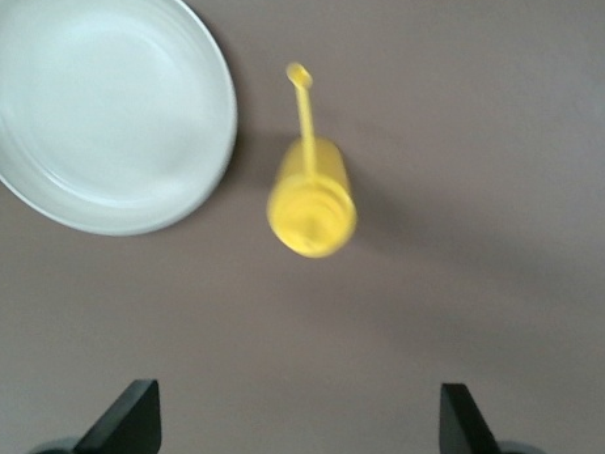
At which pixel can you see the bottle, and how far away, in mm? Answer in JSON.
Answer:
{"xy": [312, 191], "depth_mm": 276}

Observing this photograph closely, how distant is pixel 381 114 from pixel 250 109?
10.5cm

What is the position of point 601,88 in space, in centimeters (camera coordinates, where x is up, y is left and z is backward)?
(11.3, -24.4, -39.1)

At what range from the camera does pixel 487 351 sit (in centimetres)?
47.2

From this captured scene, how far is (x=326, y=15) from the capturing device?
0.380 metres

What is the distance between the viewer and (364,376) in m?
0.484

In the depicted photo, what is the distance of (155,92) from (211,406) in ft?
0.971

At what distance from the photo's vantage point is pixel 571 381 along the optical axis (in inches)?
18.98

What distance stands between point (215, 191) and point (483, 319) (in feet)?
0.882

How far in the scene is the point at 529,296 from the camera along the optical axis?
0.452 meters

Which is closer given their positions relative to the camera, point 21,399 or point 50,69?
point 50,69

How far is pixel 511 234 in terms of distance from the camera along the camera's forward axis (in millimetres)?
432

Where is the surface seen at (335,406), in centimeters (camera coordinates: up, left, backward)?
(-17.4, -3.3, -49.6)

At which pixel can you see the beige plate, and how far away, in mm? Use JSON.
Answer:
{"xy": [97, 93], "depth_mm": 399}

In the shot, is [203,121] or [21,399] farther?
[21,399]

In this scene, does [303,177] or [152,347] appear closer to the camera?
[303,177]

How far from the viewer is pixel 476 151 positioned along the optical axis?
1.342 feet

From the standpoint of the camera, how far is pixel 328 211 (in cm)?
27.3

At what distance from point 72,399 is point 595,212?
1.676 feet
